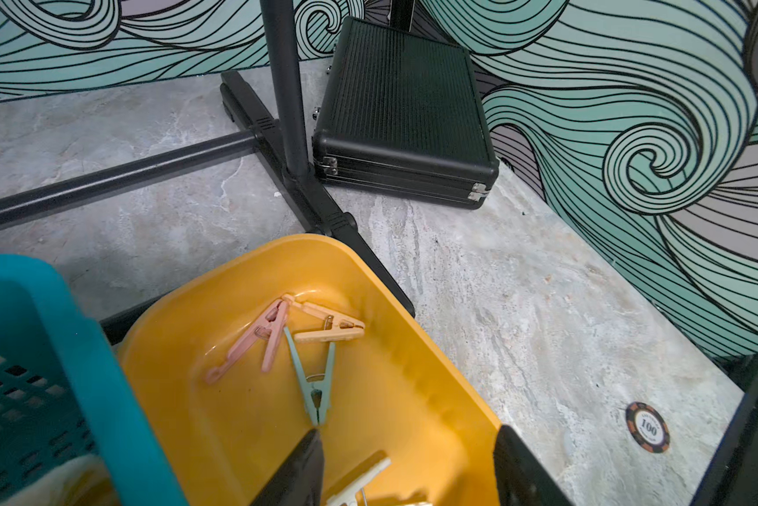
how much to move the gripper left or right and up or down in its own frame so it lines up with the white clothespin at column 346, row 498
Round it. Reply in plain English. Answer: The alignment correction needed for the white clothespin at column 346, row 498 in the gripper's frame is 4 cm left and 13 cm down.
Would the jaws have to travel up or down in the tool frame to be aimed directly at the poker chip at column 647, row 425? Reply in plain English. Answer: In the gripper's frame, pointing straight at the poker chip at column 647, row 425 requires the gripper to move down.
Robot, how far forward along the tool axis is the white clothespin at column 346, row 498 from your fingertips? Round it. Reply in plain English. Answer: Along where the gripper points, the separation between its tips and the white clothespin at column 346, row 498 is 5 cm.
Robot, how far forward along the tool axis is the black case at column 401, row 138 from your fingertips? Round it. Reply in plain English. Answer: Along where the gripper points, the separation between its tips and the black case at column 401, row 138 is 29 cm.
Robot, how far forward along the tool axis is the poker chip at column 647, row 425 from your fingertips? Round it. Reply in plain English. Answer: Along where the gripper points, the separation between its tips and the poker chip at column 647, row 425 is 12 cm.
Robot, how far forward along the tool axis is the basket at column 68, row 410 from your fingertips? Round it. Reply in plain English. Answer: Along where the gripper points, the separation between its tips and the basket at column 68, row 410 is 7 cm.
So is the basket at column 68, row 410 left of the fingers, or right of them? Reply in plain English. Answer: Relative to the gripper, the basket at column 68, row 410 is on the left.
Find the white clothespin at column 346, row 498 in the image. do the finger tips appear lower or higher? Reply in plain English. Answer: The finger tips are higher in the image.
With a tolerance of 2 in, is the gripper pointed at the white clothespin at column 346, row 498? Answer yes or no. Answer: no
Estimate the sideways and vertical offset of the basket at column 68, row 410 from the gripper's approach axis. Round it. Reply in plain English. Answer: To center the basket at column 68, row 410 on the tool axis, the gripper moves 23 cm left and 8 cm down.
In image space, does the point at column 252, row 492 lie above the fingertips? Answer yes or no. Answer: No.
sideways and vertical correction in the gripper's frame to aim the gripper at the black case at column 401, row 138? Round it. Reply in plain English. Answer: The in-plane displacement from the gripper axis to the black case at column 401, row 138 amounts to 1 cm left and 6 cm up.
